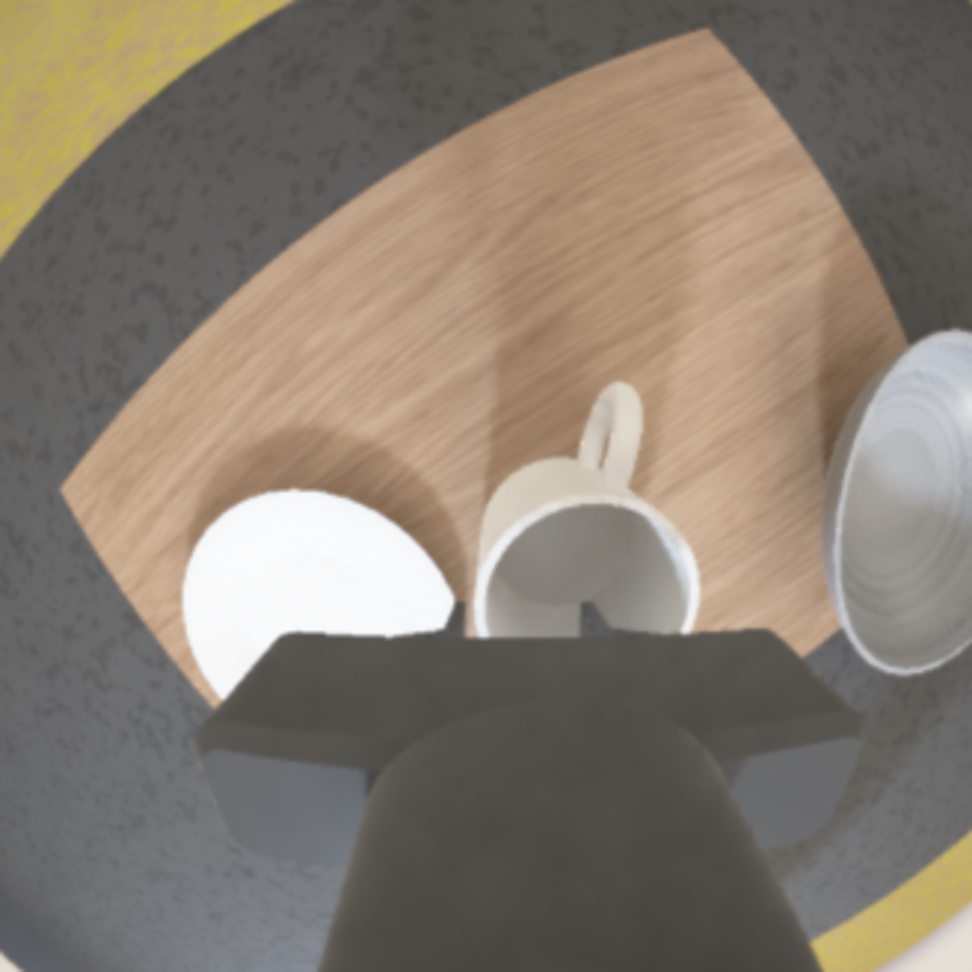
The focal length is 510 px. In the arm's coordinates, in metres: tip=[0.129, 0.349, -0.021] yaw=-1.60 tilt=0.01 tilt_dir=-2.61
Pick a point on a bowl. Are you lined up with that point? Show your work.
Bowl: pixel (929, 502)
Spot straight below the gripper: (516, 563)
Offset right in the image ≈ 0.260 m
Offset up in the image ≈ 0.034 m
Image right, in the arm's axes = (cos(yaw), sin(yaw)) = (cos(-1.60), sin(-1.60)) = (-0.029, -1.000)
Image up, in the arm's axes = (-sin(yaw), cos(yaw)) = (1.000, -0.029)
Move = offset right * image right + offset up * image up = 0.260 * (-0.029, -1.000) + 0.034 * (1.000, -0.029) = (0.026, -0.261) m
Target = tip + move = (0.129, 0.349) + (0.026, -0.261) = (0.155, 0.088) m
Length of the move = sqrt(0.026^2 + (-0.261)^2) = 0.262 m
Lined up (within 0.02 m)? 0.262 >= 0.02, so no
